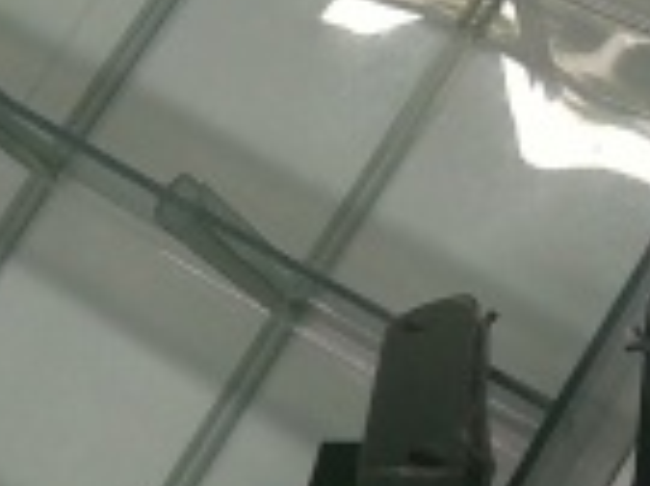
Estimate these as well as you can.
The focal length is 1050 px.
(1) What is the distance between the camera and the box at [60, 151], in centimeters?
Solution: About 17.6 cm.
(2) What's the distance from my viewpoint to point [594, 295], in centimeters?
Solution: About 14.2 cm.
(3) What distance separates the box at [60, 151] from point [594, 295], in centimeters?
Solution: About 8.8 cm.
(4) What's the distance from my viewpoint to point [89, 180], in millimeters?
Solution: About 173 mm.
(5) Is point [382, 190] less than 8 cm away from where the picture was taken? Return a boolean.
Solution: False
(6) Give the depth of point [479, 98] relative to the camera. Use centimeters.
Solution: About 15.8 cm.
